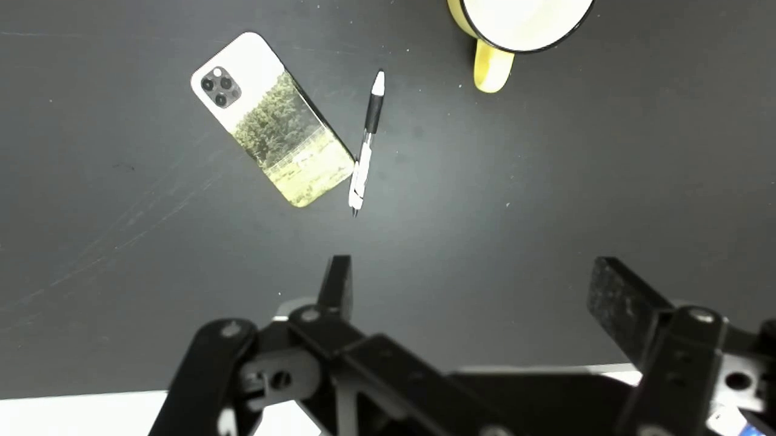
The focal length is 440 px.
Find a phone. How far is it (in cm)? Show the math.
Location: (279, 121)
Edges: (218, 52), (328, 190)
Size in pixels = √((328 − 218)² + (190 − 52)²) = 176 px
Real size ≈ 15.0 cm
Depth = focal length × real size / size in pixels = 440 × 15.0 / 176 = 37.5 cm
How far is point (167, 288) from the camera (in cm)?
47.2
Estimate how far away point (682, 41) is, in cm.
39.5
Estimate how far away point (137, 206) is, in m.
0.432
